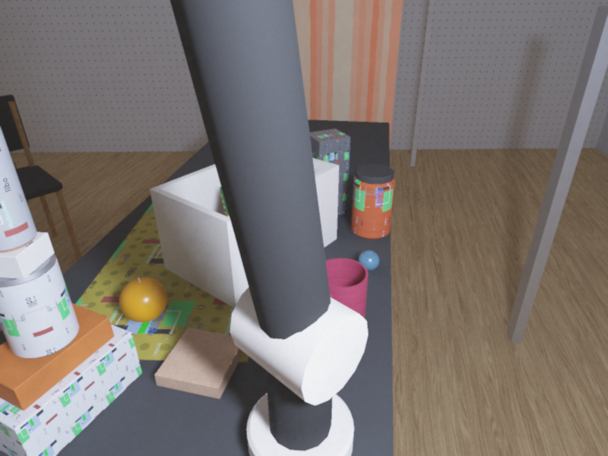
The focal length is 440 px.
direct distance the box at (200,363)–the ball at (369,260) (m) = 0.365
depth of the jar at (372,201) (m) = 0.912
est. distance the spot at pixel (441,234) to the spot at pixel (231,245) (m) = 2.221
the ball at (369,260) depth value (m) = 0.835
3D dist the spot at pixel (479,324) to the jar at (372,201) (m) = 1.360
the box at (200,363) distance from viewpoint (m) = 0.626
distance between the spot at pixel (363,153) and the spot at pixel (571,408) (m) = 1.198
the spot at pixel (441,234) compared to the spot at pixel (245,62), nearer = spot at pixel (245,62)
